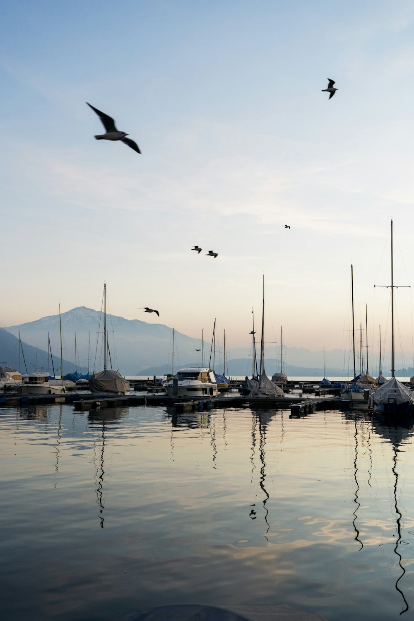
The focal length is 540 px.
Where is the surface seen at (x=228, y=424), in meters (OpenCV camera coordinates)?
(1.65, 8.81, 42.03)

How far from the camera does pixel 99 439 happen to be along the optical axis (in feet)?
103

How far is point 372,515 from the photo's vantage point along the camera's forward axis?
1508 cm

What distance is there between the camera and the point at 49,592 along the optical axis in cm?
968

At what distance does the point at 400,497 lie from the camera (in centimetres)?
1719

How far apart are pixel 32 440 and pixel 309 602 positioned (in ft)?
80.4

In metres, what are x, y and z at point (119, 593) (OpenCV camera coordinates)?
(-1.56, 5.01, 9.60)

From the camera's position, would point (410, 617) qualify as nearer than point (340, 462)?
Yes

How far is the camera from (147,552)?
11.8 metres

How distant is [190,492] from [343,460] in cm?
992

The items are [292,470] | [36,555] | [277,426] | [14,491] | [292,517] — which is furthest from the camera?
[277,426]

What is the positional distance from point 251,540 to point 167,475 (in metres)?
8.37

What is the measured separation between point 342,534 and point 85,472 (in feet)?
36.2

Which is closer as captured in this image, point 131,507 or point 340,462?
point 131,507

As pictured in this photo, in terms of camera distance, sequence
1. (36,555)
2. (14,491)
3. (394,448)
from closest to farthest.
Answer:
(36,555) < (14,491) < (394,448)

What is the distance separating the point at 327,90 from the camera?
26750mm

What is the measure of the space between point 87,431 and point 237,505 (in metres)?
21.8

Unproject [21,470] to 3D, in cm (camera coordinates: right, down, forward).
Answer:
(-729, 628, 2128)

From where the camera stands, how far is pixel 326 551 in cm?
1198

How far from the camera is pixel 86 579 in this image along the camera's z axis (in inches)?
402

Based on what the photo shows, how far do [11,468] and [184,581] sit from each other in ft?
45.5

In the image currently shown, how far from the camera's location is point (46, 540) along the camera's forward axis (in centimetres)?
1266

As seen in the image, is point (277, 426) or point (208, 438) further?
point (277, 426)
